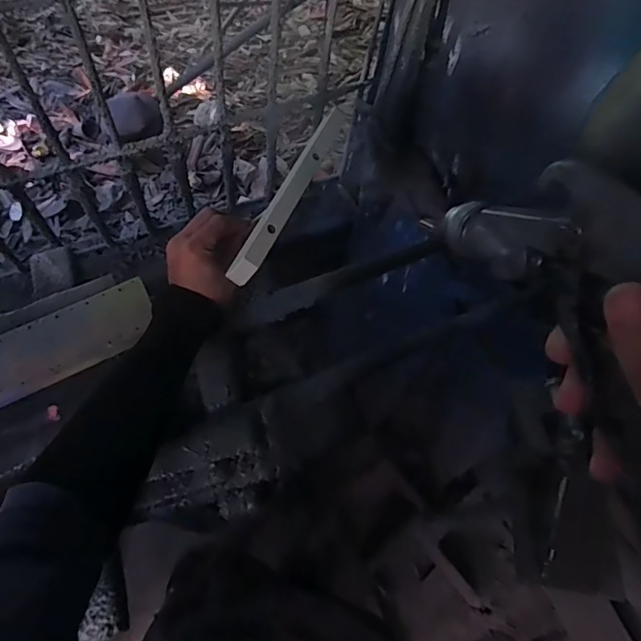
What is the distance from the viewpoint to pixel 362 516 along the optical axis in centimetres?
142.3

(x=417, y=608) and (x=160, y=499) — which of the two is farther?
(x=417, y=608)

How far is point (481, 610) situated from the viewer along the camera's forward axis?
4.238 ft

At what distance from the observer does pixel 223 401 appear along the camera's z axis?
706 millimetres

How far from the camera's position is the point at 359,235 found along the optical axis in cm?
130.5

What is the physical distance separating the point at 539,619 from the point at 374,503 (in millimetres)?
411

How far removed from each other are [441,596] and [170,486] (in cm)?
94.4

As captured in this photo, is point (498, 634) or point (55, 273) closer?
point (55, 273)

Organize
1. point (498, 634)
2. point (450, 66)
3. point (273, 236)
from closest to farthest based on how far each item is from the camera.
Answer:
1. point (273, 236)
2. point (450, 66)
3. point (498, 634)

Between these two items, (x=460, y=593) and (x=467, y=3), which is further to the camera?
(x=460, y=593)

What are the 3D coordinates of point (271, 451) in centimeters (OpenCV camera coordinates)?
(-7.0, 16.5, 66.1)

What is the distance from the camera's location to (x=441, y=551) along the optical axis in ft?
4.413

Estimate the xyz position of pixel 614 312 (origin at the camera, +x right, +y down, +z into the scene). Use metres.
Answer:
(0.091, -0.004, 0.169)

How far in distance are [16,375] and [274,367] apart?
347 millimetres

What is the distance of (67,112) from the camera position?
85.76 inches

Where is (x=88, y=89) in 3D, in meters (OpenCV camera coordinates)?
(-1.245, -1.230, 2.313)

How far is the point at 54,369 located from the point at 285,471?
32.5cm

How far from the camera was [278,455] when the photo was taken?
66.3cm

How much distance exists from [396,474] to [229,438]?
2.883ft

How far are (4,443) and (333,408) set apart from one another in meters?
0.412

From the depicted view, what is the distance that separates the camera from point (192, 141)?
2.306 m

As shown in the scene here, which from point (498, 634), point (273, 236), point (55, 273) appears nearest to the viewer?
point (273, 236)

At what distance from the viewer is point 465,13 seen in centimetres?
74.0
